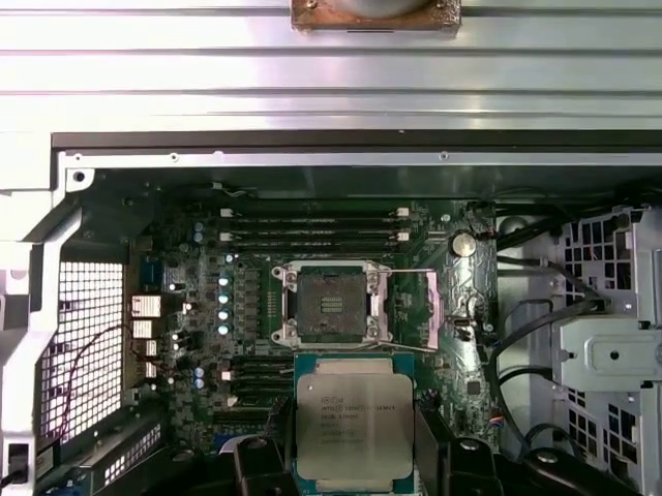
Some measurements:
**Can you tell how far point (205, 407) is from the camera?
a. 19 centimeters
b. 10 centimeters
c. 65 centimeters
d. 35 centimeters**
d

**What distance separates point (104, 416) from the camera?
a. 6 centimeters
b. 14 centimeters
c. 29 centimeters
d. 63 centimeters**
c

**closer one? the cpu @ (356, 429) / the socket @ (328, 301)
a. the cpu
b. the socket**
a

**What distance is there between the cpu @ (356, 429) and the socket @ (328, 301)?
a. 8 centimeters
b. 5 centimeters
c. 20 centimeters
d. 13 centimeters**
c

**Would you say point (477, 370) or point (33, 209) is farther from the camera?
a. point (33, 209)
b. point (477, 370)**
b

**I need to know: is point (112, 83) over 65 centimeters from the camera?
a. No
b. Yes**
a

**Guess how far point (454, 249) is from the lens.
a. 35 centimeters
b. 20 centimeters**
a

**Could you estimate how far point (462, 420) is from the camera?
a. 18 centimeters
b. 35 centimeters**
b

